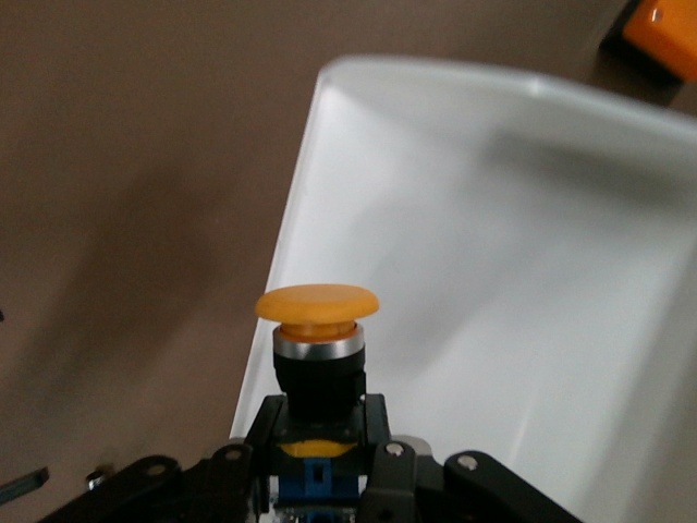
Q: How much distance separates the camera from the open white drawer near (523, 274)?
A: 25.1 cm
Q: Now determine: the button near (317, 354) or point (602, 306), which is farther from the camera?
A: Point (602, 306)
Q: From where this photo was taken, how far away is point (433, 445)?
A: 25.6 cm
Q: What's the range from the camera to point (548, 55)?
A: 38.9 cm
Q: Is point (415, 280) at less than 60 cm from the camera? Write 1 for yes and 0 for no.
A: 1
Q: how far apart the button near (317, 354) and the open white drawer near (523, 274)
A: 17.2 cm
